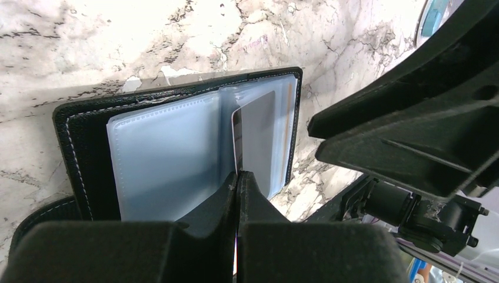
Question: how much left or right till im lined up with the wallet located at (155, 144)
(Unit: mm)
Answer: 35 left

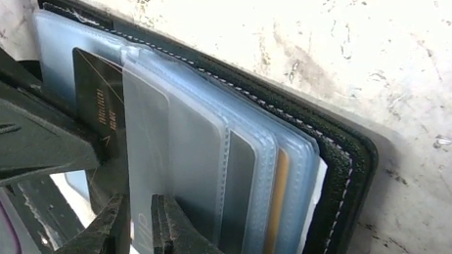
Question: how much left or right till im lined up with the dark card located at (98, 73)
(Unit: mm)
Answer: 17 left

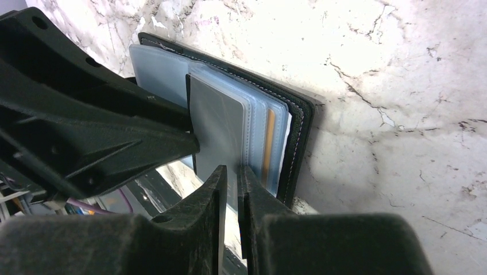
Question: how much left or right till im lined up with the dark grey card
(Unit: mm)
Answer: 10 left

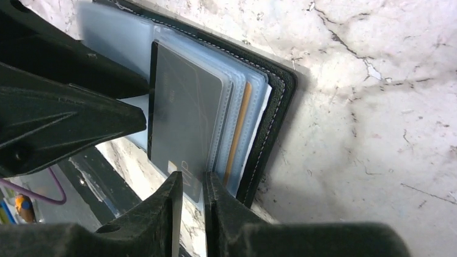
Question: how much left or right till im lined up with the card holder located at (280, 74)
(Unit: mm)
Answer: 37 right

